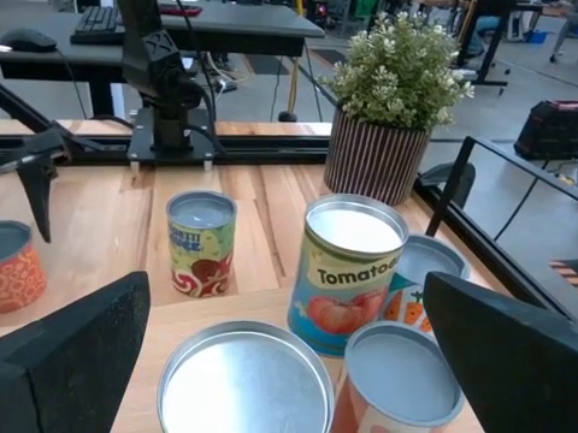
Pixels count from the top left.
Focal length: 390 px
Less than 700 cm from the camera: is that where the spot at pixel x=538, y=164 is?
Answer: yes
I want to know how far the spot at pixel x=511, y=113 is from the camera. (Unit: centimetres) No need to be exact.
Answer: 342
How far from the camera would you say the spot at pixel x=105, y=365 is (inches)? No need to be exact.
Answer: 3
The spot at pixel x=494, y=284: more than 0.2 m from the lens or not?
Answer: yes
